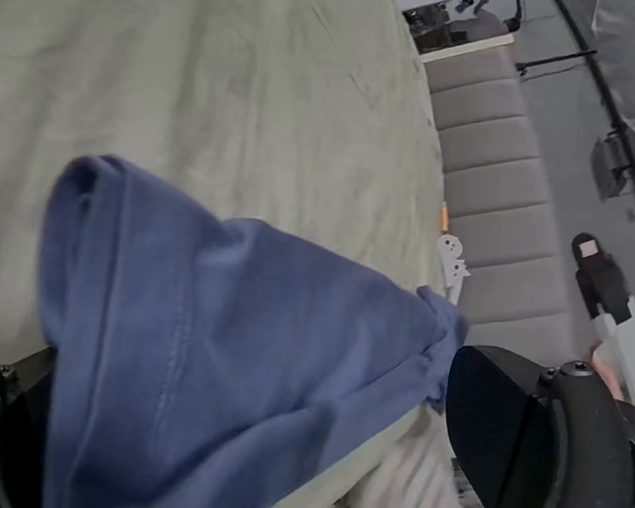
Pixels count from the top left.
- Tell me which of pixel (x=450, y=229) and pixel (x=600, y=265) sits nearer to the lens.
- pixel (x=600, y=265)
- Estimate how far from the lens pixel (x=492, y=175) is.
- about 45.8 inches
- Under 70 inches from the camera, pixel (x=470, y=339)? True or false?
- true
